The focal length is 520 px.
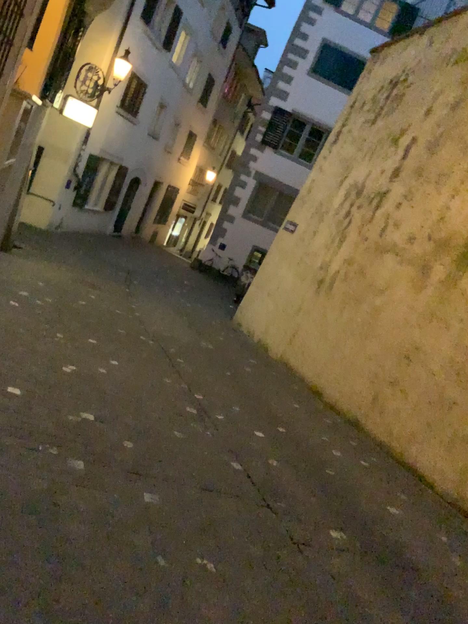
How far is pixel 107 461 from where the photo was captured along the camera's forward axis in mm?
3035

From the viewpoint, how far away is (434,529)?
4168 millimetres

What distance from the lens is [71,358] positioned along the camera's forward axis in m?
4.67

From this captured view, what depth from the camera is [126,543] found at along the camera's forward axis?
2.31m

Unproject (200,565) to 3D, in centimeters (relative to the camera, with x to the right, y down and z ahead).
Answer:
(-15, 120, 240)

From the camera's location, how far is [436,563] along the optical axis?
3494 mm

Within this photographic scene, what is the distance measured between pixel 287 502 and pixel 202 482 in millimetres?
667

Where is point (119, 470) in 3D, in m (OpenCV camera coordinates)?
(-0.66, 0.95, 2.99)

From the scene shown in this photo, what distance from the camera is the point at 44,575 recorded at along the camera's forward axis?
6.21 ft

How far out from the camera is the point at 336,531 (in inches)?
135

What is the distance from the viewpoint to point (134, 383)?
489 cm

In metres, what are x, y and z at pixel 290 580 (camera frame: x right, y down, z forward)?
(0.29, 1.39, 2.62)

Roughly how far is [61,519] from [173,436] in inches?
67.9

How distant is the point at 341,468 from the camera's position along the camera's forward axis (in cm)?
484
